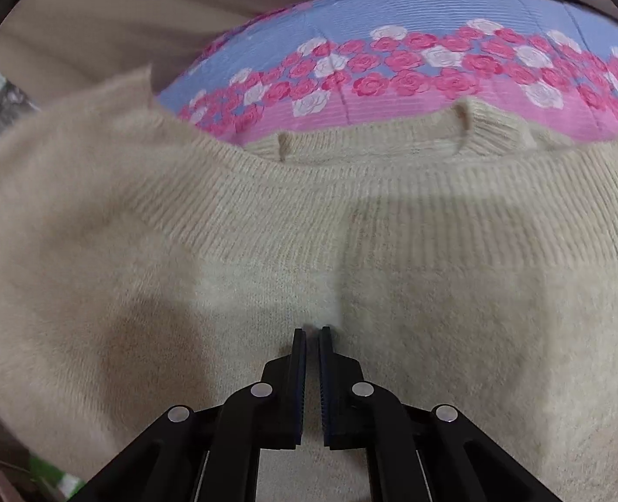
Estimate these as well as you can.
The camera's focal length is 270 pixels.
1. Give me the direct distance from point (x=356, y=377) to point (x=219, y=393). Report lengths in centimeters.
7.6 cm
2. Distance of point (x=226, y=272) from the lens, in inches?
5.8 in
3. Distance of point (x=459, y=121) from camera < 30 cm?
Yes
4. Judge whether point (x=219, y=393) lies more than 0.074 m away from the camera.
Yes
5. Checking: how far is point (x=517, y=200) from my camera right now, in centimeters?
10.8 cm
